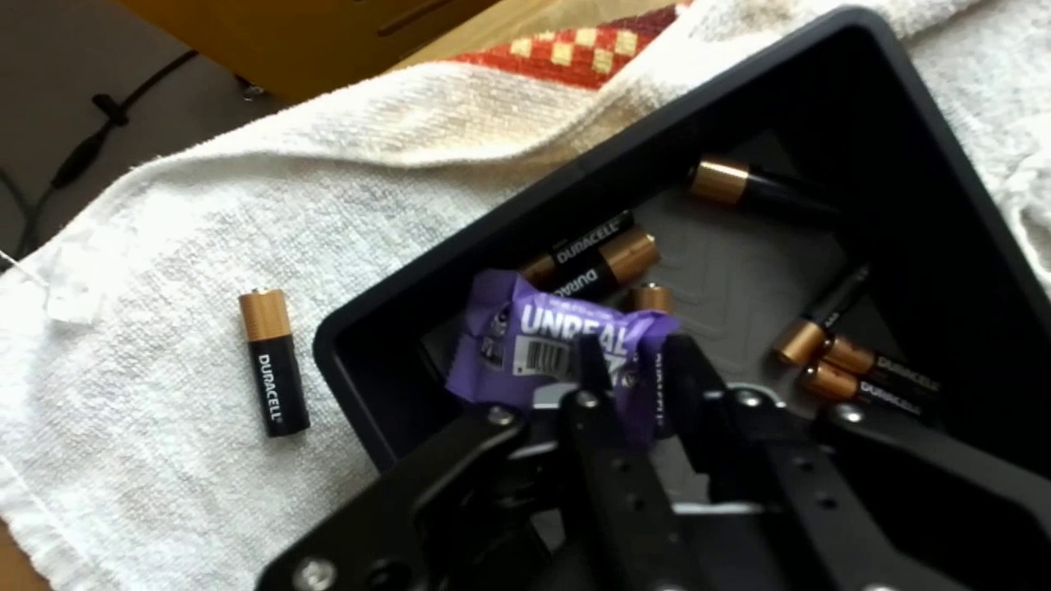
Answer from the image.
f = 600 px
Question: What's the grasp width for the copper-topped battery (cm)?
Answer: 1.3 centimeters

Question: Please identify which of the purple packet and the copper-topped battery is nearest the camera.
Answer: the purple packet

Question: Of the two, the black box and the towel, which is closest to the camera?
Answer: the black box

